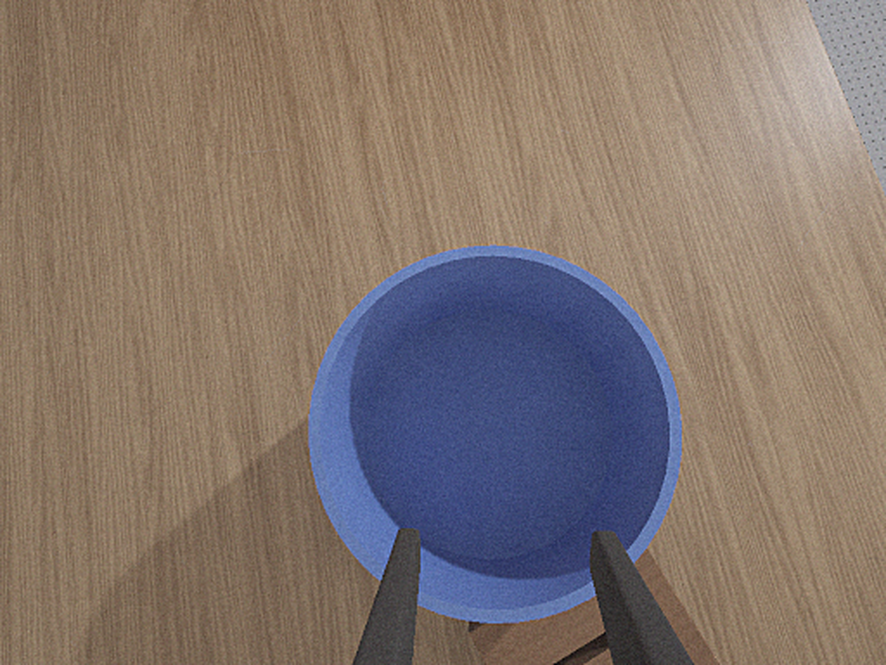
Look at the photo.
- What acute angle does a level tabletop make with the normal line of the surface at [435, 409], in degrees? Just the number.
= 90
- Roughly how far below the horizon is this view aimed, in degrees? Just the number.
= 78
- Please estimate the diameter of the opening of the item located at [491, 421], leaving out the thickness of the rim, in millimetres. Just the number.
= 124
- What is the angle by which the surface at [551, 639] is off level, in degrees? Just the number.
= 0
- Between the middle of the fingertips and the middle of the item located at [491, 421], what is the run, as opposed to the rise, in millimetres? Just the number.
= 32
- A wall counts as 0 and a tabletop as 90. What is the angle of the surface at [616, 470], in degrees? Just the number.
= 1
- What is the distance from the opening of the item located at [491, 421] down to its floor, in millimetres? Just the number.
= 80
